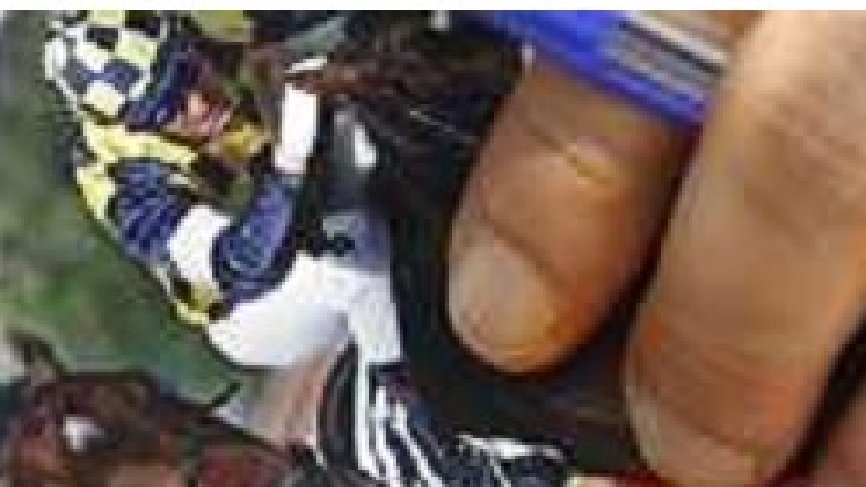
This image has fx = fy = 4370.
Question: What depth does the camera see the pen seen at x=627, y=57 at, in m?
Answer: 0.391

